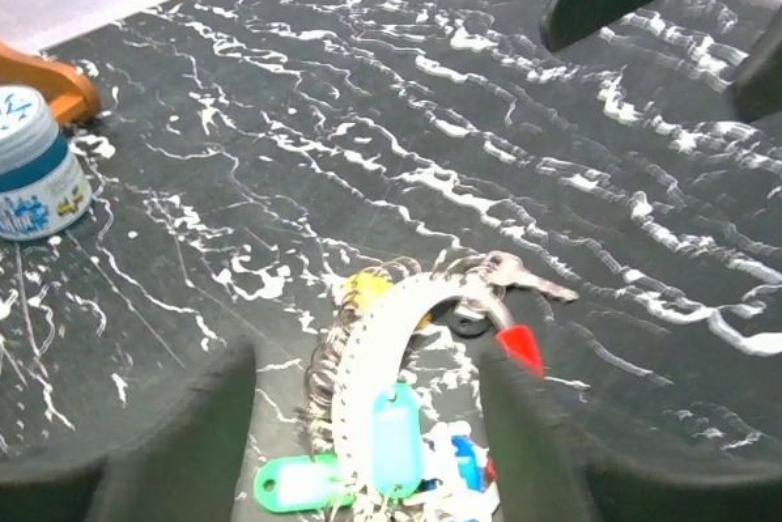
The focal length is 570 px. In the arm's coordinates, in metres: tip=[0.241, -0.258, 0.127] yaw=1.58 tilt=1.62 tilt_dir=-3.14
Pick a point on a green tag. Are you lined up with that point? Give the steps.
Green tag: at (297, 486)
Going straight down, the gripper lands at: (376, 502)
Error right in the picture ≈ -0.033 m
Error up in the picture ≈ 0.009 m
Picture right, in the arm's axes = (cos(yaw), sin(yaw)) = (cos(1.58), sin(1.58)) = (-0.009, 1.000)
Picture up, in the arm's axes = (-sin(yaw), cos(yaw)) = (-1.000, -0.009)
Move = error right * picture right + error up * picture up = -0.033 * (-0.009, 1.000) + 0.009 * (-1.000, -0.009) = (-0.009, -0.033) m
Target = tip + move = (0.241, -0.258) + (-0.009, -0.033) = (0.232, -0.291) m
Distance to move = sqrt((-0.009)^2 + (-0.033)^2) = 0.034 m
Lined up (within 0.02 m)? 0.034 >= 0.02, so no
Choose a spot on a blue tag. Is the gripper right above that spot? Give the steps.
Blue tag: at (398, 437)
Going straight down, the gripper lands at: (376, 502)
Error right in the picture ≈ 0.009 m
Error up in the picture ≈ 0.025 m
Picture right, in the arm's axes = (cos(yaw), sin(yaw)) = (cos(1.58), sin(1.58)) = (-0.009, 1.000)
Picture up, in the arm's axes = (-sin(yaw), cos(yaw)) = (-1.000, -0.009)
Move = error right * picture right + error up * picture up = 0.009 * (-0.009, 1.000) + 0.025 * (-1.000, -0.009) = (-0.025, 0.009) m
Target = tip + move = (0.241, -0.258) + (-0.025, 0.009) = (0.216, -0.249) m
Distance to move = sqrt((-0.025)^2 + 0.009^2) = 0.027 m
Lined up (within 0.02 m)? 0.027 >= 0.02, so no
